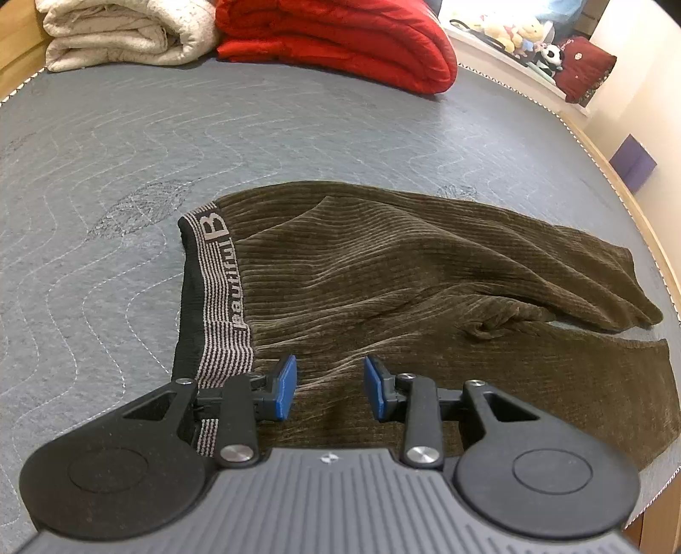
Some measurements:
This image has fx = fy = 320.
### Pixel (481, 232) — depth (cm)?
39.3 cm

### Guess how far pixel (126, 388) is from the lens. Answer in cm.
21.5 cm

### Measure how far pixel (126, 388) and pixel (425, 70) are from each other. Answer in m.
0.809 m

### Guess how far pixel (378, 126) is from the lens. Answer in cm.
52.4 cm

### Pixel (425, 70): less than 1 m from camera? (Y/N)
Y

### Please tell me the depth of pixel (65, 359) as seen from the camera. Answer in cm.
20.7 cm

